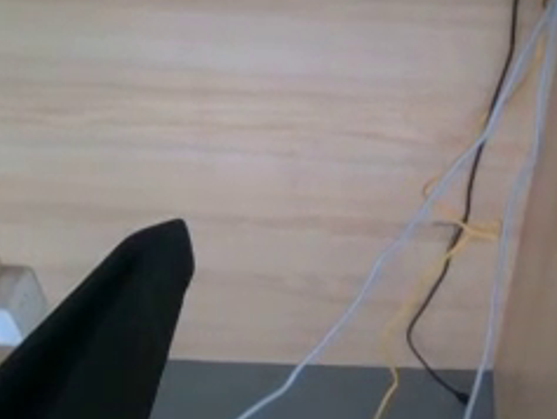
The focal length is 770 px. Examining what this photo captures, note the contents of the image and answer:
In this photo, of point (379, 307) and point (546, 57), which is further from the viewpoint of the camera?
point (379, 307)

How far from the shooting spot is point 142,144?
1.05 m

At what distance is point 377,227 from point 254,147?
19.9cm

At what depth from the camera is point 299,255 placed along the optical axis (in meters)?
1.13

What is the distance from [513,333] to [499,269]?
98mm

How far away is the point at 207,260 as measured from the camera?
1.18 metres

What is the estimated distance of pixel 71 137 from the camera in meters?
1.06

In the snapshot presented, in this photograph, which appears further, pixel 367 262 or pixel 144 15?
pixel 367 262

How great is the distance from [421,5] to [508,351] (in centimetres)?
50.1

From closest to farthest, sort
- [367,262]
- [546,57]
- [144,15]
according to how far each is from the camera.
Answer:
[546,57] < [144,15] < [367,262]

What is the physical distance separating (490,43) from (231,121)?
331mm

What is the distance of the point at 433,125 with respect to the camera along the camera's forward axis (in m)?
0.95

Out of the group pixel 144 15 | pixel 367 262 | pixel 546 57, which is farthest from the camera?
pixel 367 262

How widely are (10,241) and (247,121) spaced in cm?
42.3

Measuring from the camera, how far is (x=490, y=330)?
1151mm

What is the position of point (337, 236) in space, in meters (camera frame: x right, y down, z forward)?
(0.084, 0.040, 1.098)

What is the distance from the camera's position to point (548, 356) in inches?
31.37

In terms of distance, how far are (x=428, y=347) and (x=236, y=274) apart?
32.4cm

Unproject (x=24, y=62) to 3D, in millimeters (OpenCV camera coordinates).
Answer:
(-286, -167, 999)

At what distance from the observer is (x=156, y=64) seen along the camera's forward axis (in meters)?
0.97

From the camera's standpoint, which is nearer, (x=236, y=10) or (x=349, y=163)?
(x=236, y=10)

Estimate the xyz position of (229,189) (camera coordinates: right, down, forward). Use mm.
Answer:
(-60, -24, 1076)

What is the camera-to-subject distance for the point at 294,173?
3.409ft
